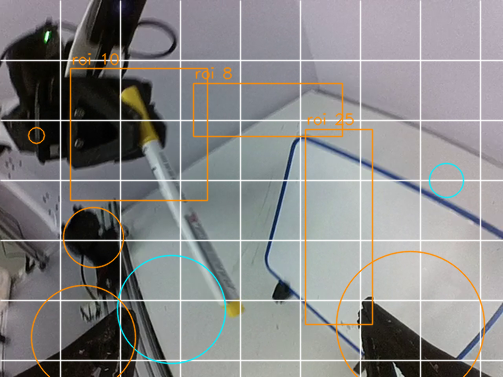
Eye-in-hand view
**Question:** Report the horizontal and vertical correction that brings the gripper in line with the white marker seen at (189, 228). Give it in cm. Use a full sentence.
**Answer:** To center the white marker seen at (189, 228) on the tool axis, the gripper moves 3.0 centimeters to the left and 1.4 centimeters up.

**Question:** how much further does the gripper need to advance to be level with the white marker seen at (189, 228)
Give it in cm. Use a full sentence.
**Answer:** Along the tool axis, the white marker seen at (189, 228) sits beyond the tool tip by 4.4 centimeters.

